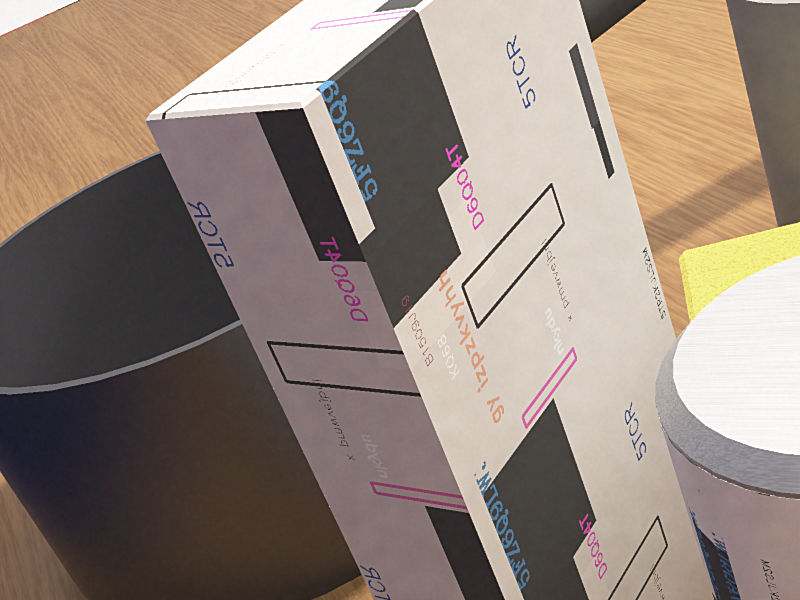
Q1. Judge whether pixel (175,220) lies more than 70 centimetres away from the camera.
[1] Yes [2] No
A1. [2] No

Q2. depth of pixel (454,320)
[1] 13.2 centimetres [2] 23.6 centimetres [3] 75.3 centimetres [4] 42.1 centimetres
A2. [2] 23.6 centimetres

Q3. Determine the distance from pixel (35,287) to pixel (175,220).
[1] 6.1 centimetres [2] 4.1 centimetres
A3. [1] 6.1 centimetres

